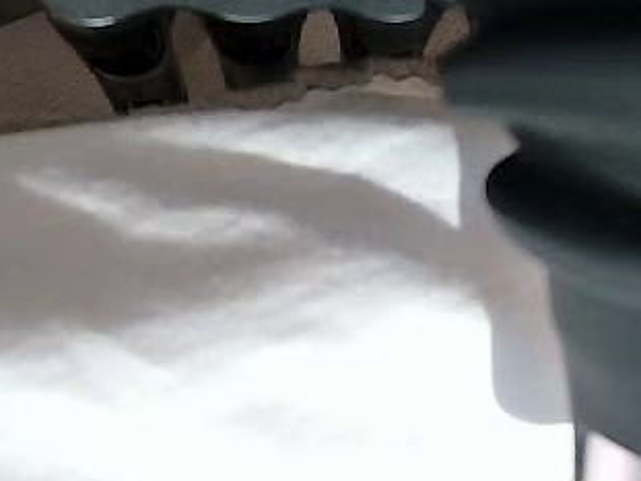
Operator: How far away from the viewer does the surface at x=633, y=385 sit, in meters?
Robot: 0.092 m.
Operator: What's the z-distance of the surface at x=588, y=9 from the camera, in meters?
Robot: 0.073 m.
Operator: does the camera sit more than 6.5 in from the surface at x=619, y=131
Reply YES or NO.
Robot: NO.
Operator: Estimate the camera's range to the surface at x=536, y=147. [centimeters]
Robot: 8.8 cm.
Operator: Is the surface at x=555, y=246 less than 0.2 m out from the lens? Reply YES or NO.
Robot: YES.
